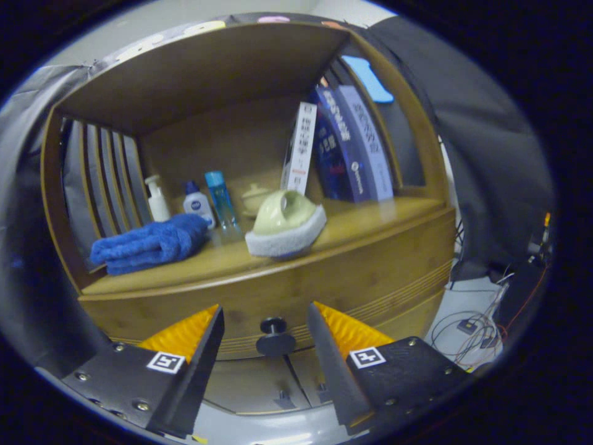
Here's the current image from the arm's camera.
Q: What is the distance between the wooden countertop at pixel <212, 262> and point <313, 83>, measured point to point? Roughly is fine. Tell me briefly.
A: About 22 in.
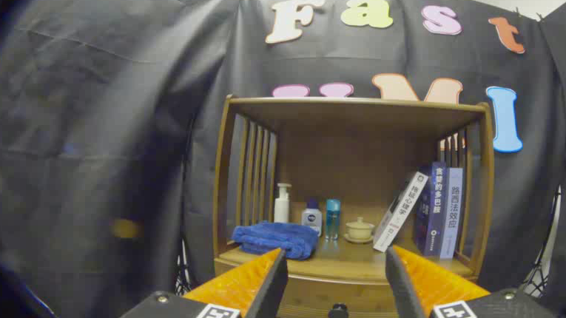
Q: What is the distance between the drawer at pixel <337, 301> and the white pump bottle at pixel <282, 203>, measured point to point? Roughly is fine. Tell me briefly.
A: About 15 in.
